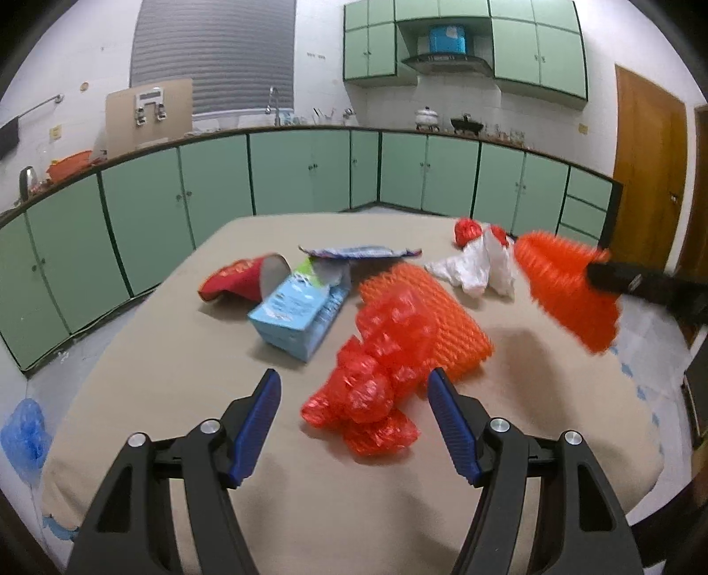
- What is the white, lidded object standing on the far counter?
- A cooking pot
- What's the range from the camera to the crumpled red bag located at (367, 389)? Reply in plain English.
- In camera coordinates, the crumpled red bag located at (367, 389) has a depth of 5.4 inches.
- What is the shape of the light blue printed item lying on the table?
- A rectangular box
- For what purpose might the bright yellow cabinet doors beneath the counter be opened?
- The cabinet doors beneath the counter are pale green, not bright yellow.
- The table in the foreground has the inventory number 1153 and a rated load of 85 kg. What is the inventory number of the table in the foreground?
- 1153
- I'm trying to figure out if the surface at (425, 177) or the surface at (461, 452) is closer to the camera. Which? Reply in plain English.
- Looking at the surface at (425, 177) and the surface at (461, 452), the camera sits closer to the surface at (461, 452).
